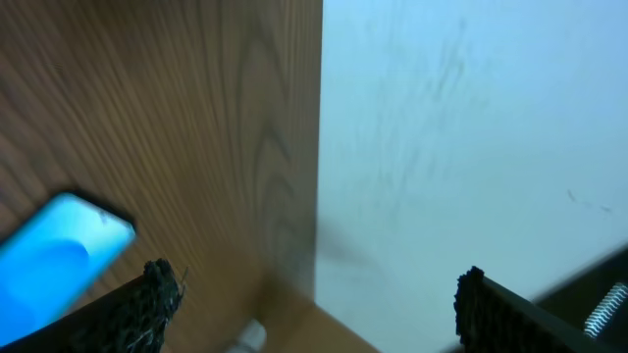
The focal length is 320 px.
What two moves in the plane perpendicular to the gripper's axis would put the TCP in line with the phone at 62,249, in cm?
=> Left: 17.2 centimetres; down: 6.7 centimetres.
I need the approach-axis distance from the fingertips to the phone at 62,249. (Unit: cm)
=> Around 10.0 centimetres.
